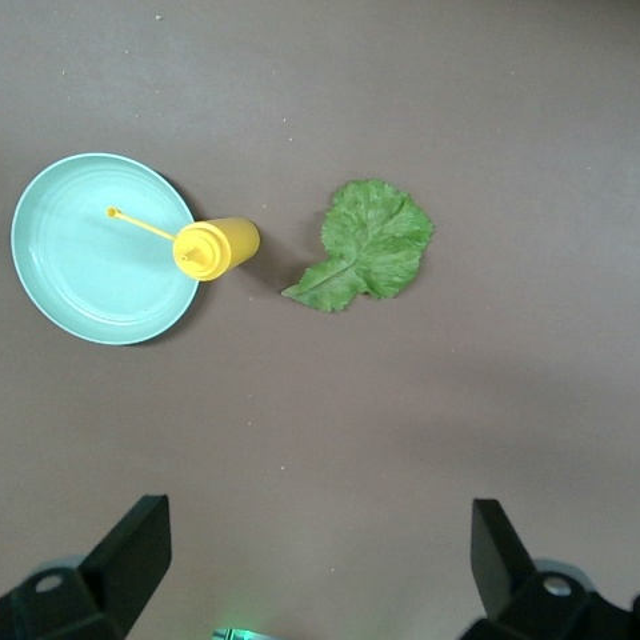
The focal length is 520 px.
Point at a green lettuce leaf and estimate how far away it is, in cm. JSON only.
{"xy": [375, 234], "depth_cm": 54.4}
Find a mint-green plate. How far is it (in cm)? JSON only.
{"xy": [103, 276], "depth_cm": 55.7}
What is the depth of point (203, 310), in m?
0.57
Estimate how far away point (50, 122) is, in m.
0.53
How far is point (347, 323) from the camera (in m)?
0.57
